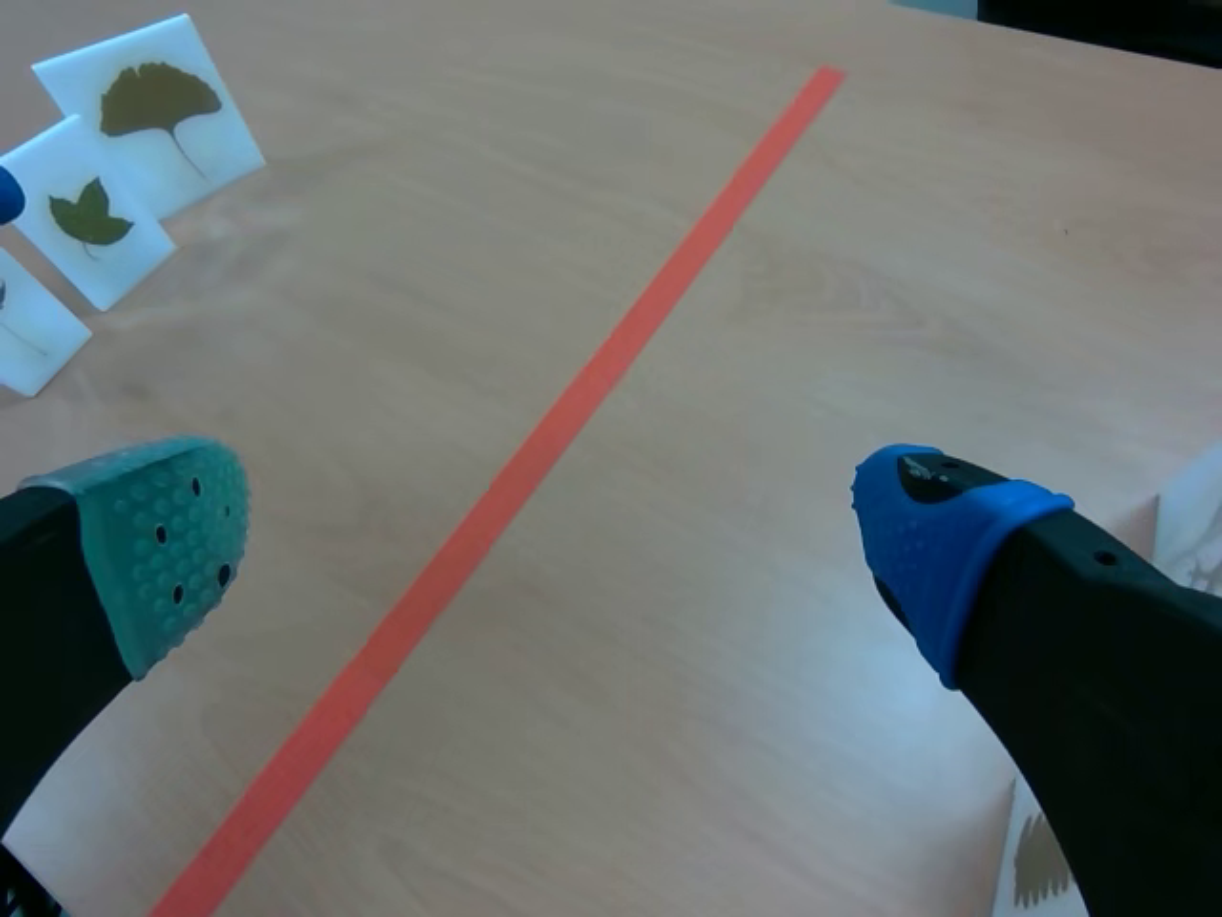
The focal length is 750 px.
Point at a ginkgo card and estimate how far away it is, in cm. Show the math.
Pixel: (163, 96)
Edges: (101, 142), (219, 79)
Apparent size = √((219 − 101)² + (142 − 79)²) = 134 px
Real size ≈ 7.9 cm
Depth = focal length × real size / apparent size = 750 × 7.9 / 134 = 44.2 cm
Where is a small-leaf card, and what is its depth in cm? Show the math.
Pixel: (88, 214)
Edges: (36, 245), (123, 182)
Apparent size = √((123 − 36)² + (245 − 182)²) = 107 px
Real size ≈ 6.0 cm
Depth = focal length × real size / apparent size = 750 × 6.0 / 107 = 42.1 cm
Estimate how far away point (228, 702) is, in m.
0.313
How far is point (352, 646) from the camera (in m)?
0.322
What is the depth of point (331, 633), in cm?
32.6
